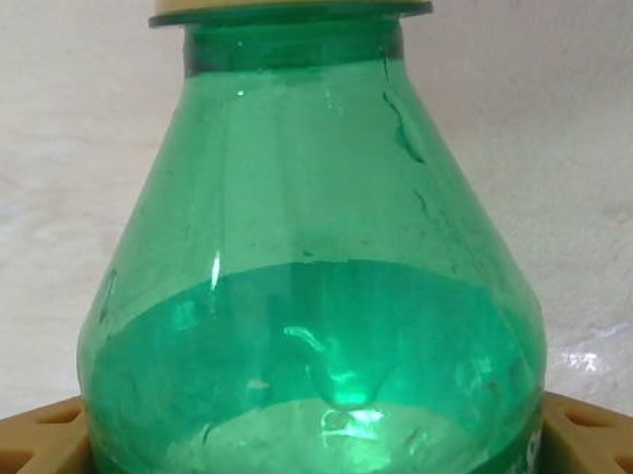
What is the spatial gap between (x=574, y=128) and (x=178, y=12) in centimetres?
14.5

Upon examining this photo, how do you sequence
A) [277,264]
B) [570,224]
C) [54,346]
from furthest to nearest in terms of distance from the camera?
1. [54,346]
2. [570,224]
3. [277,264]

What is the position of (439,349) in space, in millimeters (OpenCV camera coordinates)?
(14, 13, 65)

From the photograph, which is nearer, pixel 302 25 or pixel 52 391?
pixel 302 25

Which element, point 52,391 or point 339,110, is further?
point 52,391

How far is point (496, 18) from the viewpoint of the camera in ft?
0.56

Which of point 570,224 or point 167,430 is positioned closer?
point 167,430

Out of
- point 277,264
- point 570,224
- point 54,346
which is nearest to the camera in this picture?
point 277,264

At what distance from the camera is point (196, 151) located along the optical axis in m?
0.07

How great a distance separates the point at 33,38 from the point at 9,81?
1.9 cm

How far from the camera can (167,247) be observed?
2.63 inches

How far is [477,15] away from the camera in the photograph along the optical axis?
17.1 centimetres

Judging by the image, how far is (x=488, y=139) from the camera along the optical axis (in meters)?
0.18

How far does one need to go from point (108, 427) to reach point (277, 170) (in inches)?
1.42

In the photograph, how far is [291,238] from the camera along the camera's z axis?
0.206 ft

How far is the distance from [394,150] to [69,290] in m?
0.18

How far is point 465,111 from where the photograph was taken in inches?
7.00

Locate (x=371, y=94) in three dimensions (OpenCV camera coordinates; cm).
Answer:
(0.7, -1.7, 6.7)

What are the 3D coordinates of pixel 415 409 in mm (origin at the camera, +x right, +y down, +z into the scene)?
(11, 19, 63)

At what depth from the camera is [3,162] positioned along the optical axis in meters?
0.21

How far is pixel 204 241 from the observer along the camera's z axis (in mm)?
64

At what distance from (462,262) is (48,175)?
0.599ft

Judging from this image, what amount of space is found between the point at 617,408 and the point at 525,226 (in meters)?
0.07
